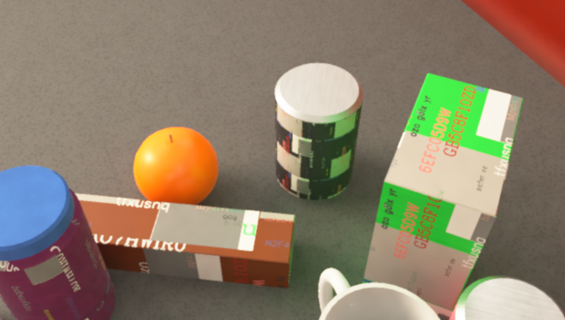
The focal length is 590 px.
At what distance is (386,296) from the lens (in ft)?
1.244

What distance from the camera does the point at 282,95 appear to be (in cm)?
48.8

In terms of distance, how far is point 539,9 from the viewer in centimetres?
70.6

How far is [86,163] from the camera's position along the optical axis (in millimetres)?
582

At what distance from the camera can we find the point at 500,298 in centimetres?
35.4

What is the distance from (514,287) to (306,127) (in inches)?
7.78

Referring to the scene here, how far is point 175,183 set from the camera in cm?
49.9

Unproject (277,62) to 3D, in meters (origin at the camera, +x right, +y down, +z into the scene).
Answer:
(-0.006, -0.113, 0.687)

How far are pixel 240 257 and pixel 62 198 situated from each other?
14.9 centimetres

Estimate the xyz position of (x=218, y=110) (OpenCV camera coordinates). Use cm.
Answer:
(-6.9, -5.3, 63.3)

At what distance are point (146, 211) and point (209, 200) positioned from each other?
75 millimetres

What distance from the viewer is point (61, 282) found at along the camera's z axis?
0.392 m

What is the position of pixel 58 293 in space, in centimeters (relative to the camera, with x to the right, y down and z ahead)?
(-15.1, 9.0, 39.8)

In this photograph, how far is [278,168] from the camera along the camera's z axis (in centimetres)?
54.8

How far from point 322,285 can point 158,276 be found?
0.506 ft

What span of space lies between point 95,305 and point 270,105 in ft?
0.951

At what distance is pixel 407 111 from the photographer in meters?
0.634
